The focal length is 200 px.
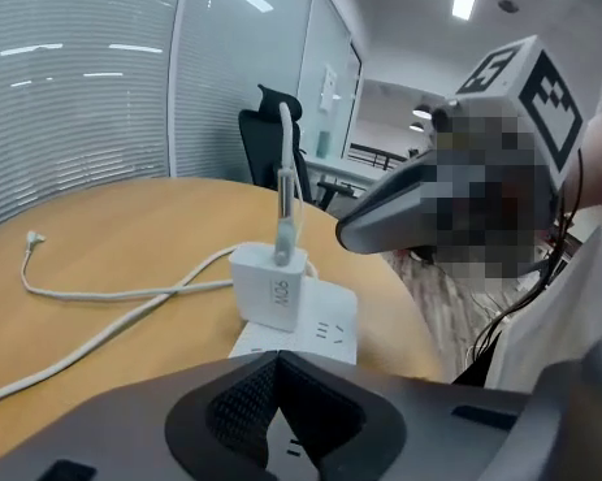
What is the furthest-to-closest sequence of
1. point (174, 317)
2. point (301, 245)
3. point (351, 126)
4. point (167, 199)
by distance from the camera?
point (351, 126) > point (167, 199) > point (301, 245) > point (174, 317)

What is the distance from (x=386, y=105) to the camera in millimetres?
2847

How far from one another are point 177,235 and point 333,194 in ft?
3.381

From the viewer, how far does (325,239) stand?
13.73 inches

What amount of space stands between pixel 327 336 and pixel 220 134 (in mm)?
1102

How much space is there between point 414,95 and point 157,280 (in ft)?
12.717

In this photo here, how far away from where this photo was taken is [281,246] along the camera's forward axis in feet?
0.360

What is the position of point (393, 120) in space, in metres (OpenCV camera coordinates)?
(1.552, -1.990, 2.910)

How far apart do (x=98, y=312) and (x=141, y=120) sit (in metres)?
0.790

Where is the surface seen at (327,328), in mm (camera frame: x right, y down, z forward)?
(22, 69, 147)

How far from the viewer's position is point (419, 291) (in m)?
1.449

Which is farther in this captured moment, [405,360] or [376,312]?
[376,312]

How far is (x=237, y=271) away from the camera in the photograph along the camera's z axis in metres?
0.114

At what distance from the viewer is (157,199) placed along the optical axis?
398 millimetres

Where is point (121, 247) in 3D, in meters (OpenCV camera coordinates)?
(-0.258, 0.006, 0.216)

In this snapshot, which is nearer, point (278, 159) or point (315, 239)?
point (315, 239)

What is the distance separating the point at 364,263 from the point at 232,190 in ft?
1.367

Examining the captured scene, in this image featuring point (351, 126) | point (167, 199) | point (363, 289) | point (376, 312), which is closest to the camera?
point (376, 312)

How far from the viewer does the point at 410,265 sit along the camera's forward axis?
1.810 metres

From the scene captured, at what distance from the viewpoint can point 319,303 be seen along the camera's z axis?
17.0 cm

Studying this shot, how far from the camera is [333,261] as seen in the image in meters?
0.287

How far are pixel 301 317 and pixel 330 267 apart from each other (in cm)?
13.2

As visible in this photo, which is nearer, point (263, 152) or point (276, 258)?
point (276, 258)
